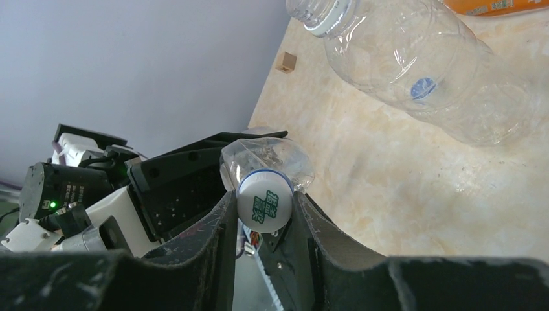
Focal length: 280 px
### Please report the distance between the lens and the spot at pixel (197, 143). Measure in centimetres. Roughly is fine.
The spot at pixel (197, 143) sits about 25 cm away.

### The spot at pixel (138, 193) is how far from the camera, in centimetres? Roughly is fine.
The spot at pixel (138, 193) sits about 21 cm away.

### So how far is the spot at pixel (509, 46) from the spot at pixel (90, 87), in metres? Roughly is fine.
0.73 m or so.

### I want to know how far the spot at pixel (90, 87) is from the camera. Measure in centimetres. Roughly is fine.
Estimated at 63 cm.

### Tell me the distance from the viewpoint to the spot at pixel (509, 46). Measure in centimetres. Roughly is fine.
Somewhere near 24 cm.

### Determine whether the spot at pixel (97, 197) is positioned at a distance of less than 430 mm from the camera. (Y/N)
Y

